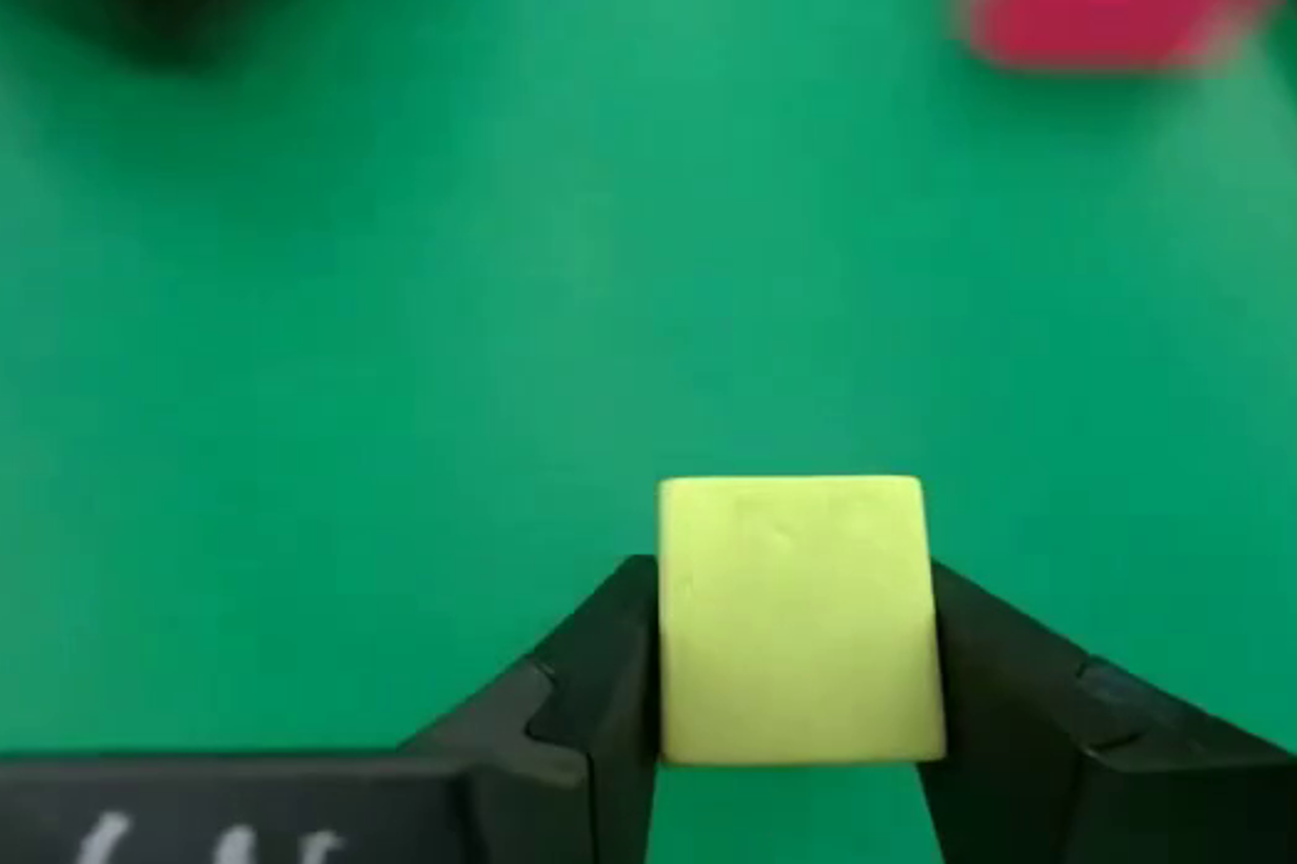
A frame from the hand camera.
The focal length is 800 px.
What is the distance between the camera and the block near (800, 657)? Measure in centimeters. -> 8.2 centimeters
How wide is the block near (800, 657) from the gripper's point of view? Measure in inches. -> 1.2 inches
